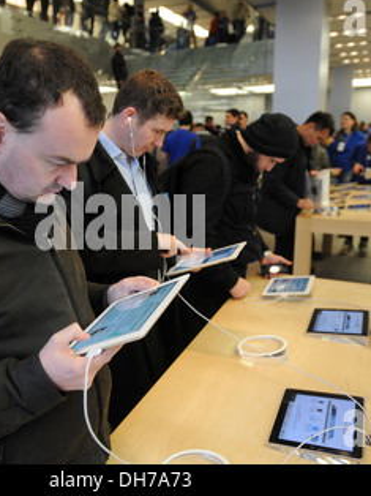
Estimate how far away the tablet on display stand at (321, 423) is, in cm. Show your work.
Edge pixels: (275, 417), (364, 433)
Physical size ~ 20.6 cm
Size in the image = sqrt((364 - 275)**2 + (433 - 417)**2) = 90 px
Focal length ~ 440 px
Depth = focal length * physical size / size in the image = 440 * 20.6 / 90 = 100.7 cm
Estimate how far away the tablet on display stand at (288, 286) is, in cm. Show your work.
Edge pixels: (264, 288), (312, 287)
Physical size ~ 20.4 cm
Size in the image = sqrt((312 - 264)**2 + (288 - 287)**2) = 48 px
Depth = focal length * physical size / size in the image = 440 * 20.4 / 48 = 187.0 cm
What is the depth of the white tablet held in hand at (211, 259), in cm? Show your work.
Edge pixels: (169, 269), (241, 251)
Physical size ~ 27.8 cm
Size in the image = sqrt((241 - 169)**2 + (269 - 251)**2) = 74 px
Depth = focal length * physical size / size in the image = 440 * 27.8 / 74 = 165.3 cm
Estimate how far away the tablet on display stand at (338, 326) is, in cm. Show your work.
Edge pixels: (309, 321), (369, 331)
Physical size ~ 21.2 cm
Size in the image = sqrt((369 - 309)**2 + (331 - 321)**2) = 61 px
Depth = focal length * physical size / size in the image = 440 * 21.2 / 61 = 152.9 cm
